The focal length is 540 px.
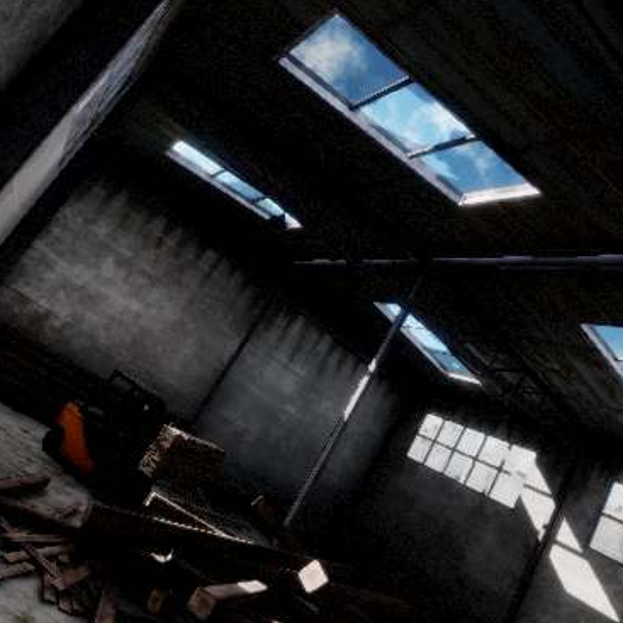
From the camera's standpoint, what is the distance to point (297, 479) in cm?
2181

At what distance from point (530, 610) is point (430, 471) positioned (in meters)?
5.95

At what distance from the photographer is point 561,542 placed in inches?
633

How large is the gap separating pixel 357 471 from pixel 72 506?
570 inches

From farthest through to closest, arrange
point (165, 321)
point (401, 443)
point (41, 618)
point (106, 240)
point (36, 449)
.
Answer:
point (401, 443) > point (165, 321) > point (106, 240) > point (36, 449) > point (41, 618)

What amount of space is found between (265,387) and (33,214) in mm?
12652

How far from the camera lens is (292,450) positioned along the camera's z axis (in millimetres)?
21608

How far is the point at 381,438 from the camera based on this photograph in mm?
23549

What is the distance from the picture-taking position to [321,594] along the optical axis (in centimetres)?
569

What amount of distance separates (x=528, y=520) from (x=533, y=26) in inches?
605

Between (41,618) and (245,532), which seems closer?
(41,618)

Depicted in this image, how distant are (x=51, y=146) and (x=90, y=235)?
12732 millimetres

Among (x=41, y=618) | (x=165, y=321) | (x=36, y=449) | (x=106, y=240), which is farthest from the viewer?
(x=165, y=321)

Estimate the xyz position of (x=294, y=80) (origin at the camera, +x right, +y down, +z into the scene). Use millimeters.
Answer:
(-291, -3869, 8747)

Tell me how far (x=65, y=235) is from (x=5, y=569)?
1221cm

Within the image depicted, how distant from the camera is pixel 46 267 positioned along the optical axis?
16982 millimetres

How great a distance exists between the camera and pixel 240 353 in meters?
20.0

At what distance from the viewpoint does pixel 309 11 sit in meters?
6.95

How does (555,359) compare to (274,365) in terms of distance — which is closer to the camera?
(555,359)

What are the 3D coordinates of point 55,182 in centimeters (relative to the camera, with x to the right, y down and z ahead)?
(-465, -236, 961)

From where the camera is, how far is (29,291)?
1683cm

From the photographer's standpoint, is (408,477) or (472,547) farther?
(408,477)

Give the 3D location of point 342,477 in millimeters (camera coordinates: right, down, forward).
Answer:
(1210, 6641, 22765)
